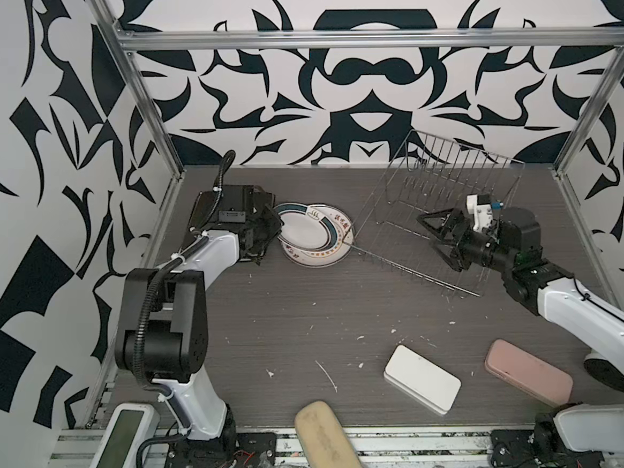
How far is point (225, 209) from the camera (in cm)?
76.8
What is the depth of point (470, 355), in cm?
86.7
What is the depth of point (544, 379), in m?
0.82
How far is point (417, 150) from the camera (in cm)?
125.5
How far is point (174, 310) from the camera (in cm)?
49.5
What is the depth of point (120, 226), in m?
1.00
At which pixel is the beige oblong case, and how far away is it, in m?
(335, 461), 0.709 m
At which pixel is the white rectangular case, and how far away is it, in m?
(408, 372), 0.809 m
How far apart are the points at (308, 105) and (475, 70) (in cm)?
45.6
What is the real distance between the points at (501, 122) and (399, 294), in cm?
59.8
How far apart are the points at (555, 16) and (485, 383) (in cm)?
84.2
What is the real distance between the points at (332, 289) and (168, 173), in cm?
66.9
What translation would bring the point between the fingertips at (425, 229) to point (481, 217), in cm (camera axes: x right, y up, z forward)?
10.4, 2.6, -4.0
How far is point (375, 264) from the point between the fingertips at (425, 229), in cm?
20.1
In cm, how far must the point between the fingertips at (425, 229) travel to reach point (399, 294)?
21.8
